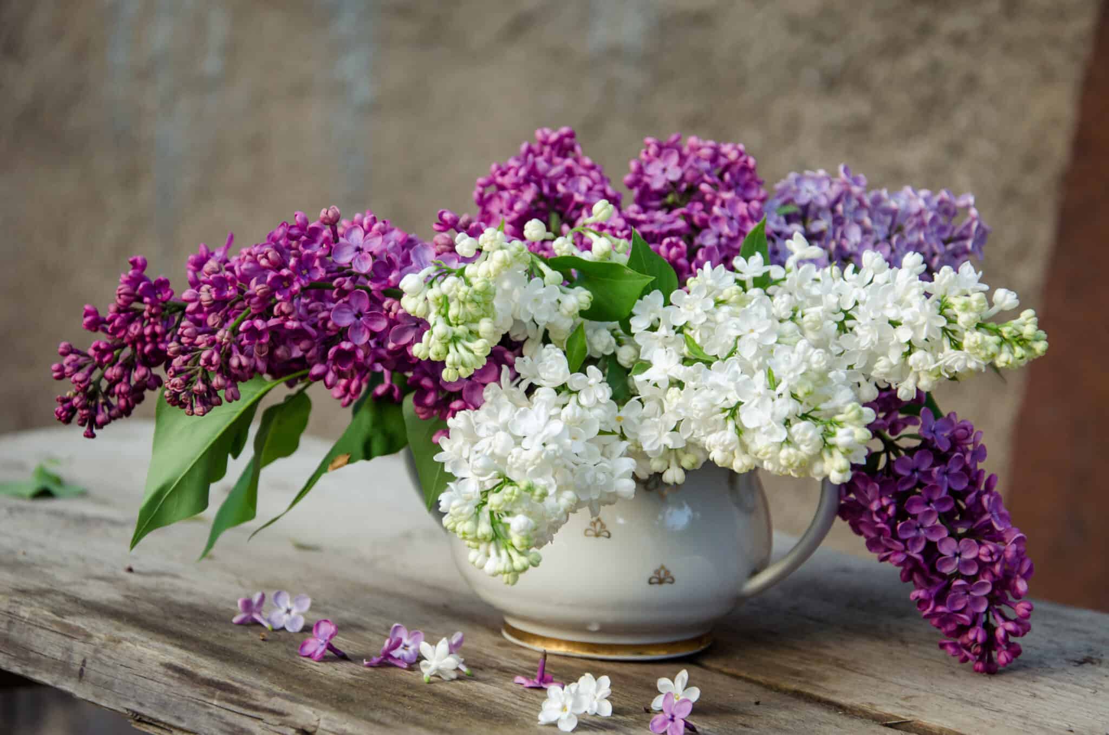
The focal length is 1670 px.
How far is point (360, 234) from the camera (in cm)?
71.7
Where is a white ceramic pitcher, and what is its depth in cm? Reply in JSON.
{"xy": [649, 567], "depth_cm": 76.6}
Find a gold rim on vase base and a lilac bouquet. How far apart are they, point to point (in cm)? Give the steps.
Gold rim on vase base: at (606, 646), depth ≈ 79.8 cm
Lilac bouquet: at (598, 361), depth ≈ 74.1 cm
Offset across the image ≈ 13.7 cm
Depth offset = 79.8 - 74.1 = 5.7 cm
Total distance = √(offset across the image² + depth offset²) = √(13.7² + 5.7²) = 14.8 cm
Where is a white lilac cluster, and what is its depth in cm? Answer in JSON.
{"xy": [804, 358], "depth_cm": 67.3}
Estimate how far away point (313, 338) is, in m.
0.72
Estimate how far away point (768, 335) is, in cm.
68.9
